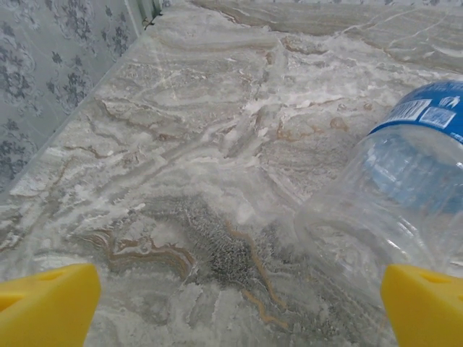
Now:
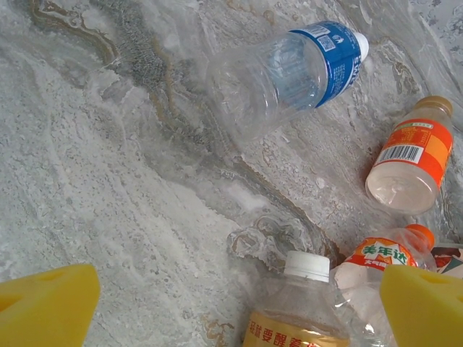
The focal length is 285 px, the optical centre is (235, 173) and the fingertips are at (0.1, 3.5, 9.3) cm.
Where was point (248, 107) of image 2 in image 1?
[373, 255]
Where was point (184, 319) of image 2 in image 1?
out of view
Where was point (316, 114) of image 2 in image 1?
out of view
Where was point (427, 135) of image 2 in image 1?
out of view
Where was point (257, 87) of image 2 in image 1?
[372, 231]
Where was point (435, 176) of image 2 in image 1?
out of view
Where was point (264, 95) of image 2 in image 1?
[387, 239]
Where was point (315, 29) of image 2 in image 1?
[408, 109]
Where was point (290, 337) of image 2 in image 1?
out of view
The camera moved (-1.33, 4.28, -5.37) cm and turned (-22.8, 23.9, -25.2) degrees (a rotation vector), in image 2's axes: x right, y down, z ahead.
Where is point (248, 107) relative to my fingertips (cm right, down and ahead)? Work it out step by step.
Same point in image 1: (373, 255)
Lens distortion: small
Without the rotation = (373, 255) rotated by (22.8, -23.9, 25.2) degrees = (226, 159)
Parallax in y = 159 - 107 = 52 px
Pixels from centre = 159 - 173 = -14 px
Depth = (focal length × move down - pixels from centre × move ahead) / parallax = (285 × 4.28 - (-14) × (-5.37)) / 52 = (1219.8 - 75.18) / 52 = 1144.62 / 52 = 22.0 cm
Right of the camera = (x - centre x) × depth / focal length = (248 - 235) × 22.0 / 285 = 1.0 cm
Down from the camera = (y - centre y) × depth / focal length = (107 - 173) × 22.0 / 285 = -5.1 cm
Offset = (right, down, depth) - fingertips = (1.0, -5.1, 22.0) - (0.1, 3.5, 9.3) = (0.9, -8.6, 12.7) cm
Between the fingers? no
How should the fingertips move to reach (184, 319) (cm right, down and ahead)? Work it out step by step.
Same point in image 1: out of view, so can't triangulate
Depth by eye ≈ 18.9 cm
Right of the camera = (x - centre x) × depth / focal length = (184 - 235) × 18.9 / 285 = -3.4 cm
Down from the camera = (y - centre y) × depth / focal length = (319 - 173) × 18.9 / 285 = 9.7 cm
Offset = (right, down, depth) - fingertips = (-3.4, 9.7, 18.9) - (0.1, 3.5, 9.3) = (-3.5, 6.2, 9.6) cm
Between the fingers? no
